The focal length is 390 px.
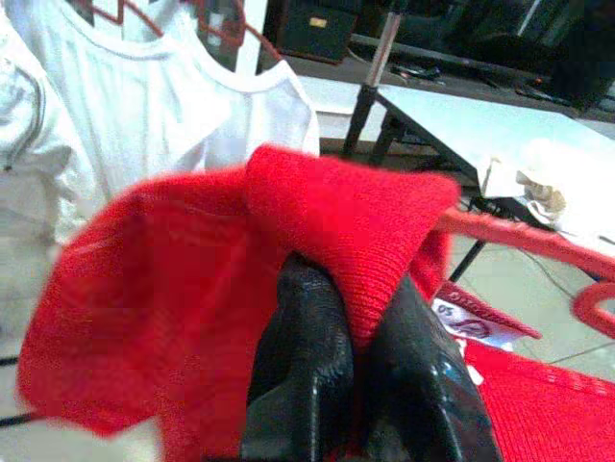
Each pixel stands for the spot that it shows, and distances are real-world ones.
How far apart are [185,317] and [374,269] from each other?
0.10m

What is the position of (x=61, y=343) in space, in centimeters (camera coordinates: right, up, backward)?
(-9.9, -4.3, -15.6)

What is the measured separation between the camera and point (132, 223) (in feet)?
0.42

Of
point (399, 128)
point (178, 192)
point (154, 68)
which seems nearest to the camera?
point (178, 192)

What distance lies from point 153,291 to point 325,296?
0.10 meters

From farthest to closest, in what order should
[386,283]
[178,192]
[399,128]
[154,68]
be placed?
[399,128], [154,68], [178,192], [386,283]

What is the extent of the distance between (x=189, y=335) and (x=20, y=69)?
0.38 m

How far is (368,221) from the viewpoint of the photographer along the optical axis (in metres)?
0.07

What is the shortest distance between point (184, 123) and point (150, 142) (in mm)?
65

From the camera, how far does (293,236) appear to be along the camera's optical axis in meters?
0.08

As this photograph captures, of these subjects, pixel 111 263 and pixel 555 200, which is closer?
pixel 111 263

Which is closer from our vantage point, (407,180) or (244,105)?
(407,180)

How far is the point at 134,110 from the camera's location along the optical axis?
51.2cm

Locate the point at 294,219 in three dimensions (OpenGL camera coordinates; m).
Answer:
(-0.003, 0.003, -0.077)

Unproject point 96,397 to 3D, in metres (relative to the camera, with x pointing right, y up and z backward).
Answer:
(-0.094, -0.072, -0.174)

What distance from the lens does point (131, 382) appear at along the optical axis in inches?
6.80

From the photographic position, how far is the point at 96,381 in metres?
0.17

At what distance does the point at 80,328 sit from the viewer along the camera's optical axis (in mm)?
153

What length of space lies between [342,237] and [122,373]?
5.81 inches

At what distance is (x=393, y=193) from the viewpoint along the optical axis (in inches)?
2.97

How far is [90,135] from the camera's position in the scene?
54.4cm

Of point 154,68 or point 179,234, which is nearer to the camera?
point 179,234

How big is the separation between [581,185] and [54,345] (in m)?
0.61
